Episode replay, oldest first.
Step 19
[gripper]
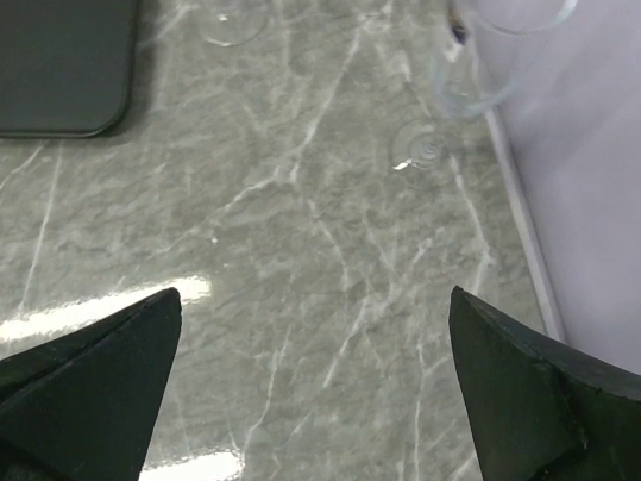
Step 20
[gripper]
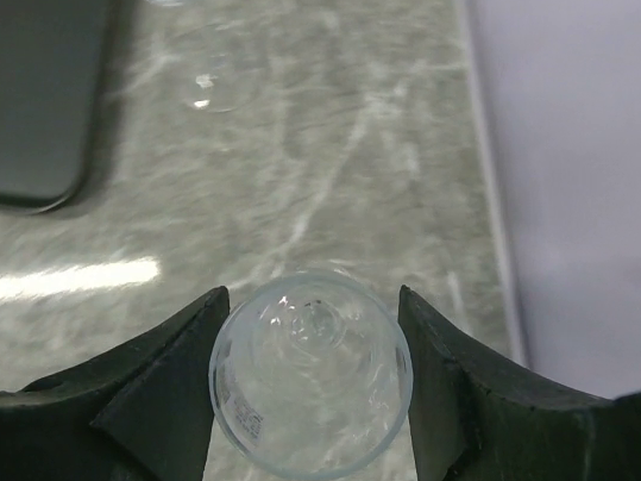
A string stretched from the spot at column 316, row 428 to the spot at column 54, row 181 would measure 326 mm.
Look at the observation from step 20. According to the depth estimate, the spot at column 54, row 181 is 360 mm from the camera.
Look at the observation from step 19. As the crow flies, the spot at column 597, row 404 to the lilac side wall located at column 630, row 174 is 289 mm.
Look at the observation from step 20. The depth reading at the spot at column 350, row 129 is 382 mm.
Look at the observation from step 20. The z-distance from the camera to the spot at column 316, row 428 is 123 mm.
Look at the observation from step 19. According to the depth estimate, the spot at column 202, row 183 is 420 mm from the camera.
